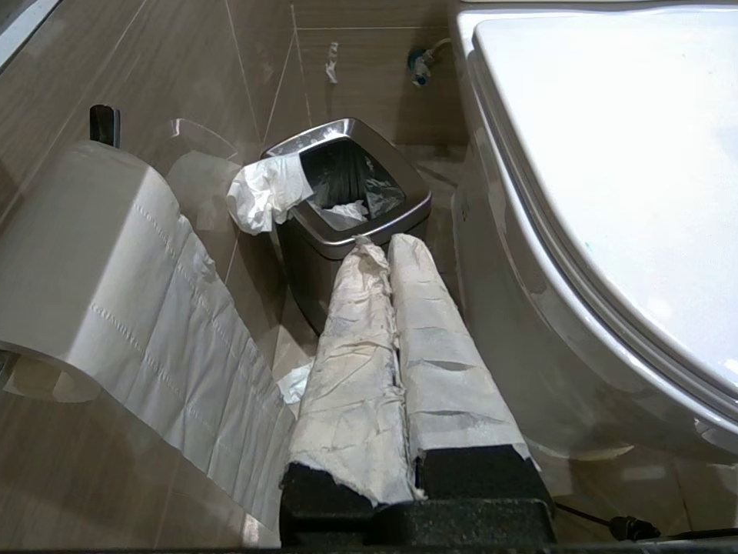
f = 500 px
What's the camera's distance to the wall-mounted roll near x=75, y=261? Answer in m. Answer in JSON.
Answer: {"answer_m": 0.193}
Work out how much farther the point at x=174, y=479 lies from the camera than the point at x=167, y=431 does. Answer in m. Answer in JSON.
Answer: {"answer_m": 0.227}
Which is closest to the camera between the point at x=258, y=203 and the point at x=2, y=453? Answer in JSON.
Answer: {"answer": "point at x=2, y=453"}
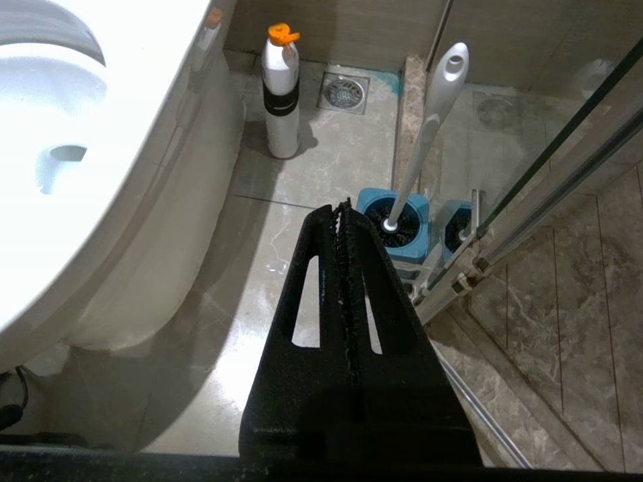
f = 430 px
What's the camera's distance to the point at x=201, y=300? Answer in m. Answer in JSON.
Answer: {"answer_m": 0.704}
Work out how much farther the floor drain near x=343, y=93 lies from the camera than the point at x=469, y=257 does. Answer in m. Answer in JSON.
Answer: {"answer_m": 0.465}
Which is closest to the camera between the point at x=241, y=166 and the point at x=603, y=426? Answer in JSON.
Answer: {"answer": "point at x=603, y=426"}
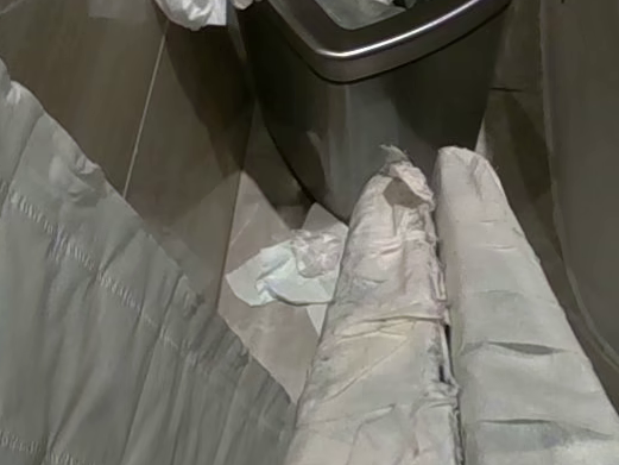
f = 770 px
What's the camera's distance to the point at x=189, y=101? Answer in m. Answer in JSON.
Answer: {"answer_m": 0.640}
Work out how much farther the point at x=263, y=202 lies from the camera than the point at x=77, y=425 does. Answer in m. Answer in JSON.
Answer: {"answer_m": 0.580}
Which is closest to the camera between the point at x=32, y=152 and the point at x=203, y=90? Answer in JSON.
Answer: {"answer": "point at x=32, y=152"}
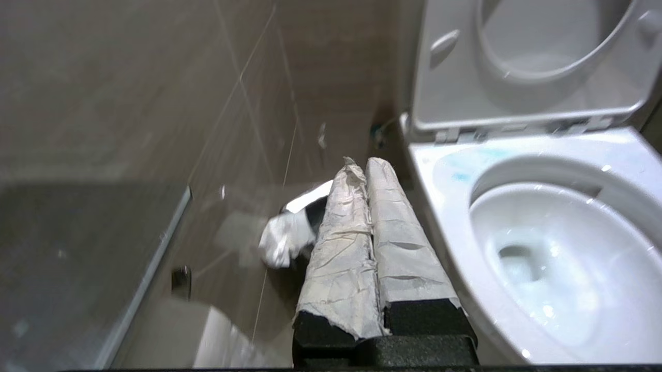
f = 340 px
What's the camera's distance to the point at x=45, y=244? Answer in m. Answer in JSON.
Answer: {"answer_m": 0.202}
Work out how much farther the point at x=384, y=145 lies from the camera than the cleaner near x=460, y=167 does. Answer in m. Answer in JSON.
Answer: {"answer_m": 0.462}
Which is closest to the camera between the point at x=43, y=237 and the point at x=630, y=82? Answer in JSON.
Answer: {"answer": "point at x=43, y=237"}
